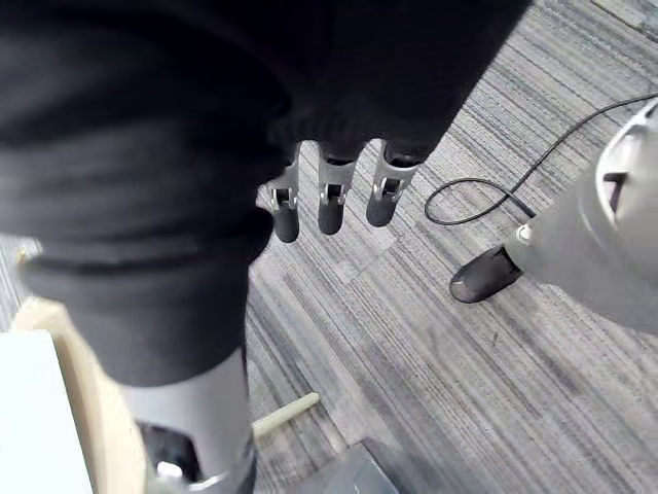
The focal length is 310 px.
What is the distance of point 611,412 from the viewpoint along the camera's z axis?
0.468m

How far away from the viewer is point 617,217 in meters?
0.147

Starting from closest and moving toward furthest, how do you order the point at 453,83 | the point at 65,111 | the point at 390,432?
1. the point at 65,111
2. the point at 453,83
3. the point at 390,432

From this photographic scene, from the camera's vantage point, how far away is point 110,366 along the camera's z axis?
0.187ft

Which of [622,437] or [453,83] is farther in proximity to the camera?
[622,437]

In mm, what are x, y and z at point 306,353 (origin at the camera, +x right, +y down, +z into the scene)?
(-30, 210, 708)

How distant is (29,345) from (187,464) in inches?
19.72

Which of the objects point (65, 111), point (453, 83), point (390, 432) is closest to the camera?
point (65, 111)

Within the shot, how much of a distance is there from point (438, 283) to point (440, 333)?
3.74 inches

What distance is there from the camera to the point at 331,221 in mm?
184

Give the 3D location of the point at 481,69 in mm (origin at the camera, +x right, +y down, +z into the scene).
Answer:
(35, -41, 65)

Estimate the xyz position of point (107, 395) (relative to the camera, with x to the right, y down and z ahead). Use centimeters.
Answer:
(-25.8, 16.2, 37.4)

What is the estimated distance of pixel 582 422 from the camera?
48.4 cm

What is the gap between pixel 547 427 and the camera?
50.5 cm

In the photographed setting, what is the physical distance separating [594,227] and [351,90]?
0.586 feet

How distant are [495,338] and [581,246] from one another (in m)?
0.406

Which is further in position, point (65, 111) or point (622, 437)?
point (622, 437)

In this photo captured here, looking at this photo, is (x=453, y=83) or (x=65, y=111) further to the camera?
(x=453, y=83)

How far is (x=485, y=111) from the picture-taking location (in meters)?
0.563

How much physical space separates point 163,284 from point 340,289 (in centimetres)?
63.1

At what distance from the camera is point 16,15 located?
0.032 metres

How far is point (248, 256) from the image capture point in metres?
0.060

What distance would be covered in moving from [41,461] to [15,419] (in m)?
0.059
